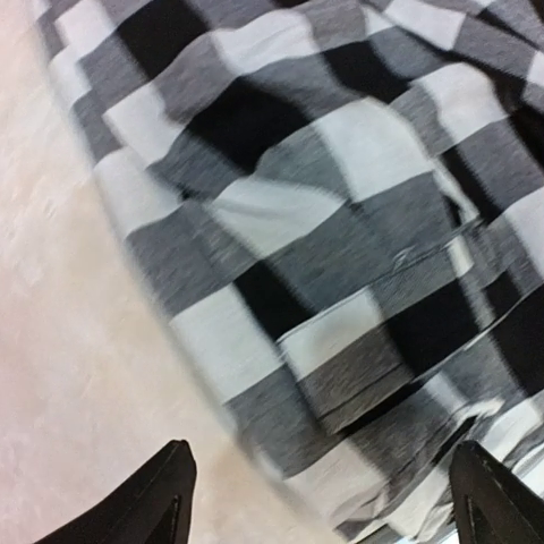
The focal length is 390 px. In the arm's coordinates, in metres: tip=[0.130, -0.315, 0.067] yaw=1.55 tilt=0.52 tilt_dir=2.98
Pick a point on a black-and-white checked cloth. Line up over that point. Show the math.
Black-and-white checked cloth: pixel (396, 212)
Going straight down, the gripper lands at: (312, 414)
Error right in the image: about 0.032 m
Error up in the image: about 0.079 m
Image right, in the arm's axes = (cos(yaw), sin(yaw)) = (cos(1.55), sin(1.55)) = (0.021, 1.000)
Image up, in the arm's axes = (-sin(yaw), cos(yaw)) = (-1.000, 0.021)
Move = error right * image right + error up * image up = 0.032 * (0.021, 1.000) + 0.079 * (-1.000, 0.021) = (-0.078, 0.034) m
Goal = tip + move = (0.130, -0.315) + (-0.078, 0.034) = (0.052, -0.281) m
Length of the move = sqrt((-0.078)^2 + 0.034^2) = 0.085 m
Lined up before moving (within 0.02 m)? 0.085 >= 0.02, so no
